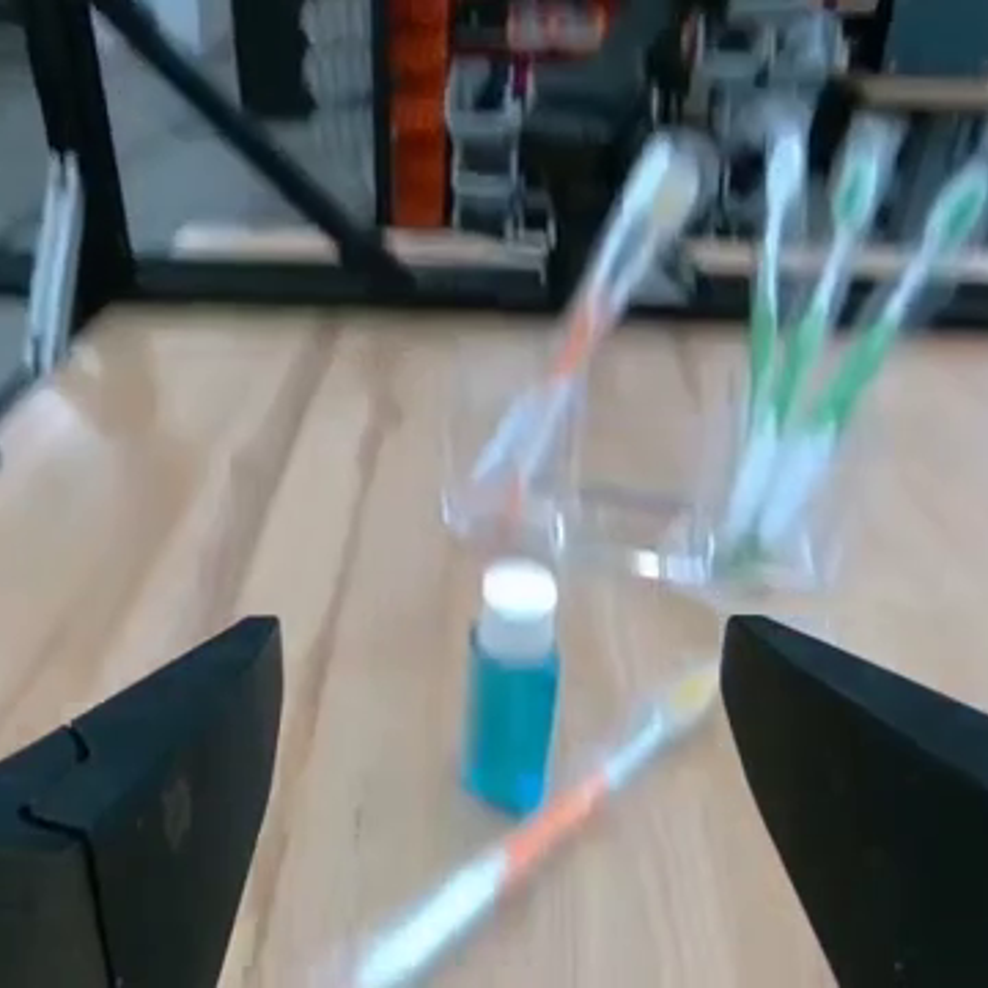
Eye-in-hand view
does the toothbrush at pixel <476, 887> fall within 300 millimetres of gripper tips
yes

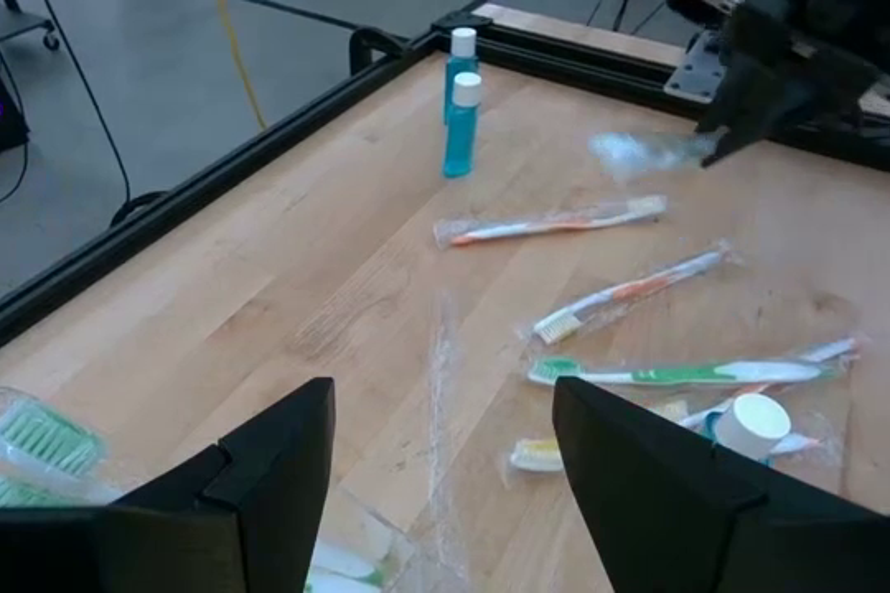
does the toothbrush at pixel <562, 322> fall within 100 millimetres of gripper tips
no

